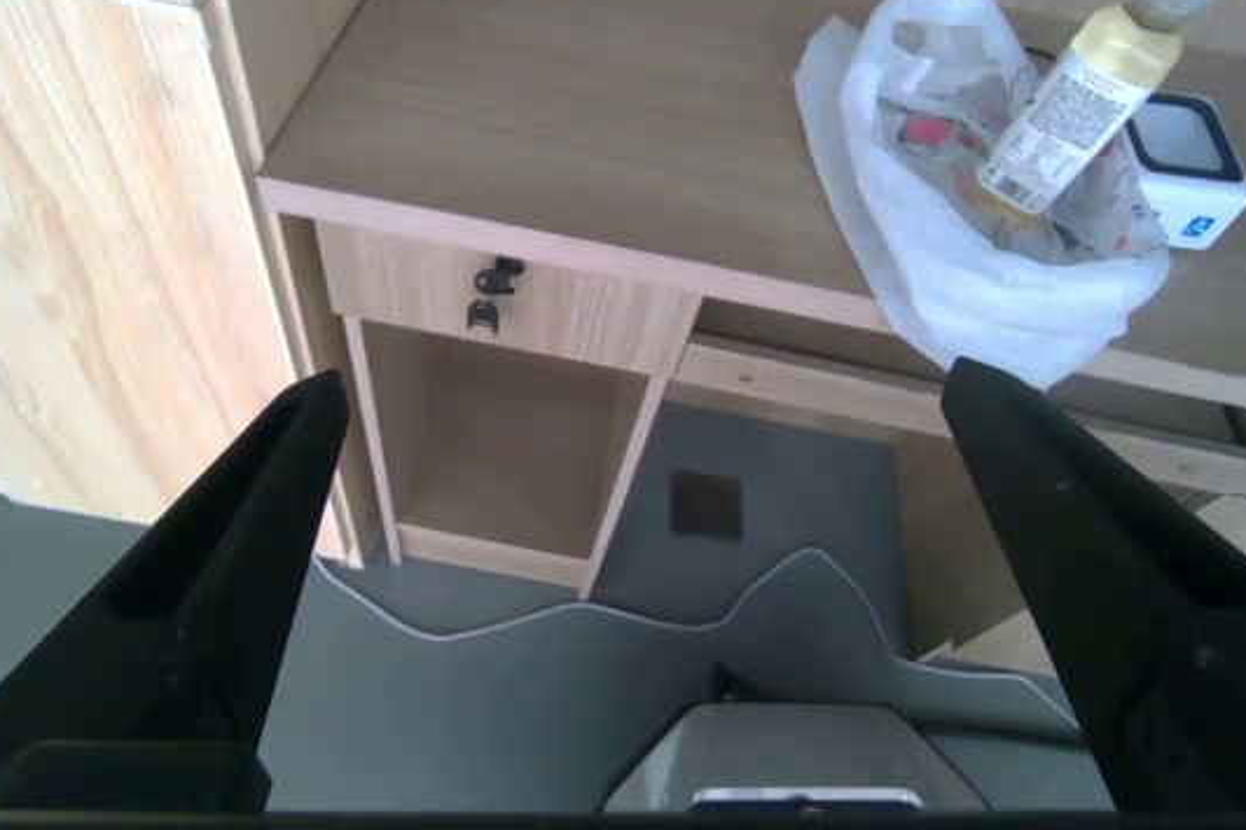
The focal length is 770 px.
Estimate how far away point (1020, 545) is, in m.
0.110
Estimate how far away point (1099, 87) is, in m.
0.507
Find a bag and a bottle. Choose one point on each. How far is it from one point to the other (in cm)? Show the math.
Bag: at (1008, 293), depth ≈ 46.5 cm
Bottle: at (1123, 50), depth ≈ 49.0 cm
Offset across the image ≈ 18.7 cm
Depth offset = 49.0 − 46.5 = 2.5 cm
Distance = √(offset across the image² + depth offset²) = √(18.7² + 2.5²) = 18.9 cm
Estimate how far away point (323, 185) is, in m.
0.513
